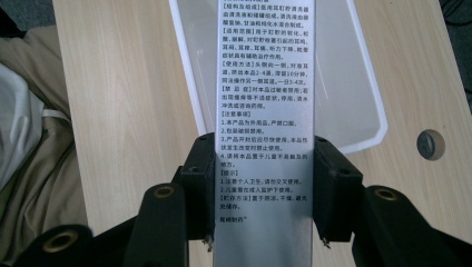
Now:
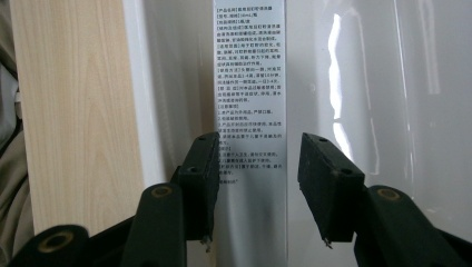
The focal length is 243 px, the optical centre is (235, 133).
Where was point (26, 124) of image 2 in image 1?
[73, 119]
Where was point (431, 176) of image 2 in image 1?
[326, 125]
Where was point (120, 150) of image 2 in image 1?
[141, 130]
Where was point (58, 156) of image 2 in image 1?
[97, 138]
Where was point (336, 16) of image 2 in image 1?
hidden
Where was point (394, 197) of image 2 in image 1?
on the gripper
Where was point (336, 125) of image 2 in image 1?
hidden
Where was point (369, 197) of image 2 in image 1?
on the gripper
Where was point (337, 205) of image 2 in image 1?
on the gripper
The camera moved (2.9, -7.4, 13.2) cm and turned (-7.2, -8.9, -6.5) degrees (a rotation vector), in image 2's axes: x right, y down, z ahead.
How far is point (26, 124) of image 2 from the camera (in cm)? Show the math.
Match in image 1: (73, 119)
Lens distortion: small
Corrected for the turn = (73, 119) rotated by (7.2, 8.9, 6.5) degrees = (124, 75)
Parallax in x = 124 − 26 = 98 px
Pixels from centre = 124 − 235 = -111 px
Depth = (focal length × move right − pixels from centre × move ahead) ÷ parallax = (243 × 2.9 − (-111) × 13.2) ÷ 98 = (704.7 − (-1465.2)) ÷ 98 = 2169.9 ÷ 98 = 22.1 cm
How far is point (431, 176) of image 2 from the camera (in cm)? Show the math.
Match in image 1: (326, 125)
Lens distortion: small
Corrected for the turn = (326, 125) rotated by (7.2, 8.9, 6.5) degrees = (375, 106)
Parallax in y = 106 − 176 = -70 px
Pixels from centre = 106 − 133 = -27 px
Depth = (focal length × move down − pixels from centre × move ahead) ÷ parallax = (243 × (-7.4) − (-27) × 13.2) ÷ (-70) = (-1798.2 − (-356.4)) ÷ (-70) = -1441.8 ÷ (-70) = 20.6 cm
